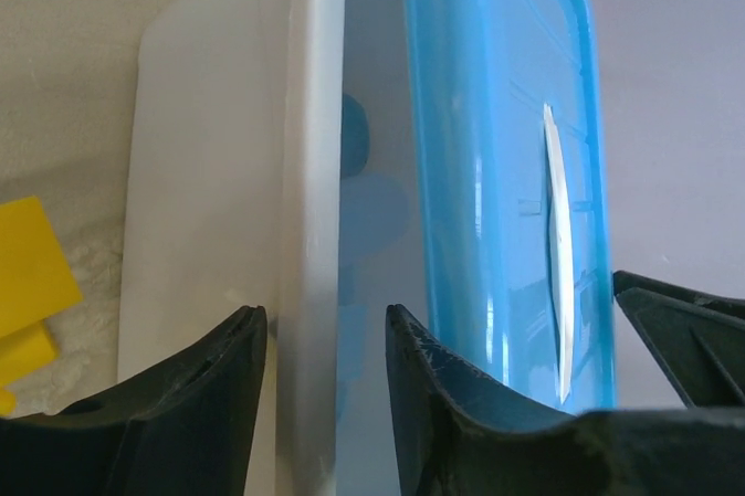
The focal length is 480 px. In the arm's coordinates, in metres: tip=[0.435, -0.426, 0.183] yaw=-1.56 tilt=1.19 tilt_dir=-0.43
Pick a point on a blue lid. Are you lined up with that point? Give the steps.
Blue lid: at (500, 25)
Where the gripper would land if it went straight down: (154, 310)
Offset right in the image ≈ 0.041 m
Offset up in the image ≈ 0.099 m
Image right, in the arm's axes = (cos(yaw), sin(yaw)) = (cos(-1.56), sin(-1.56)) = (0.011, -1.000)
Image up, in the arm's axes = (-sin(yaw), cos(yaw)) = (1.000, 0.011)
Move = offset right * image right + offset up * image up = 0.041 * (0.011, -1.000) + 0.099 * (1.000, 0.011) = (0.099, -0.040) m
Target = tip + move = (0.435, -0.426) + (0.099, -0.040) = (0.534, -0.466) m
Length of the move = sqrt(0.099^2 + (-0.040)^2) = 0.107 m
Lined up (within 0.02 m)? 0.107 >= 0.02, so no
